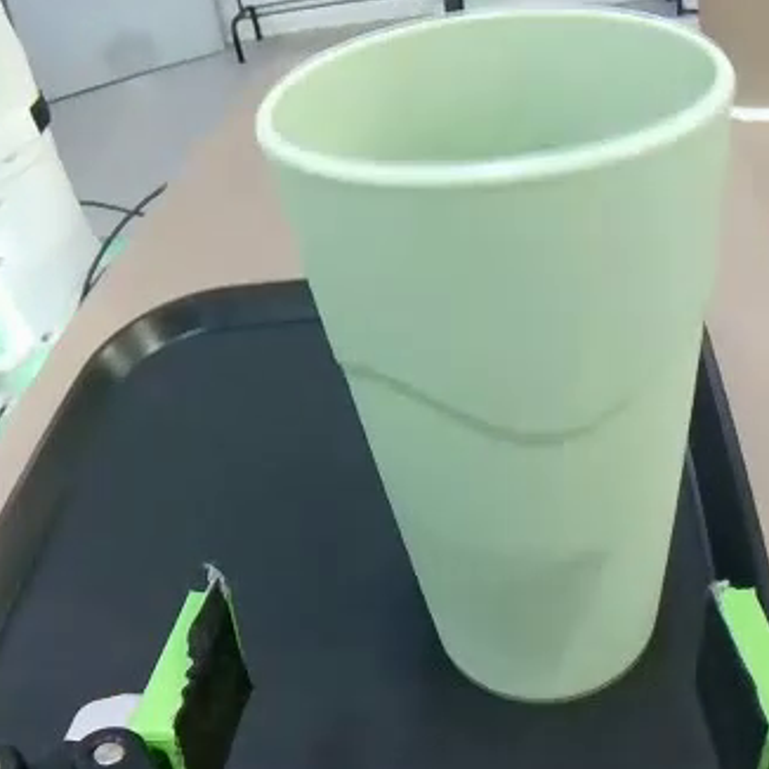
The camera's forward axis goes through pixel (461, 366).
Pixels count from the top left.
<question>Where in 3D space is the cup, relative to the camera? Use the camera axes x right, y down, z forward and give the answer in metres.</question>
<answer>0.008, -0.003, 0.137</answer>
